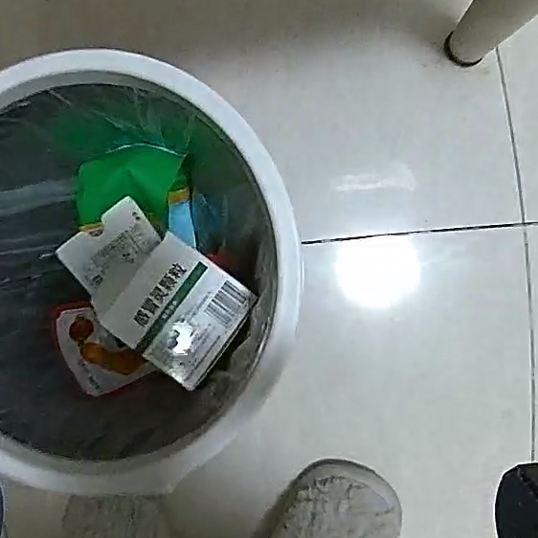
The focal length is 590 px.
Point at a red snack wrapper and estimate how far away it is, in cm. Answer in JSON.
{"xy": [96, 358], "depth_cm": 41.9}
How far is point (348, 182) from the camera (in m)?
0.53
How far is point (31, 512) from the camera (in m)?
0.56
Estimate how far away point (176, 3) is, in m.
0.52
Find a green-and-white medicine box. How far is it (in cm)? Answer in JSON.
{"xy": [182, 315], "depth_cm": 34.4}
